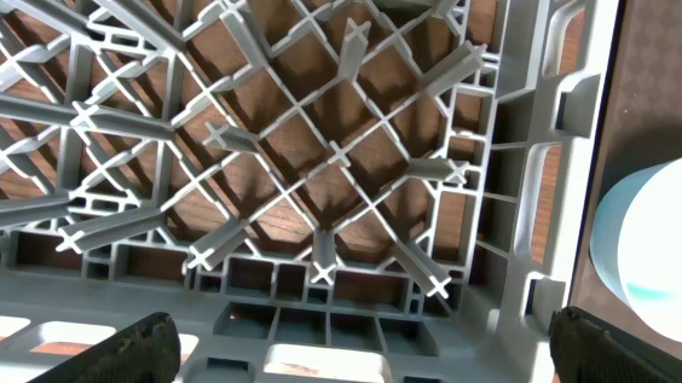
i need the depth for the spot at pixel column 87, row 154
Measure in centimeters. 25.2
Quick one: depth of the spot at pixel column 500, row 73 in centimeters? 24.7
distance from camera to the spot at pixel column 283, row 220 in centimeters? 26.4
which is deeper the spot at pixel column 664, row 295 or the spot at pixel column 5, row 205 spot at pixel column 664, row 295
For this image, determine the depth of the spot at pixel column 339, row 134. Measure in centimeters. 26.2
How far is the spot at pixel column 600, row 212 from where the picture was taken in centimeters? 25.8
Estimate how far the spot at pixel column 664, row 295 lies from the spot at pixel column 5, row 205 in the physical scene. Measure in centimeters. 41.3
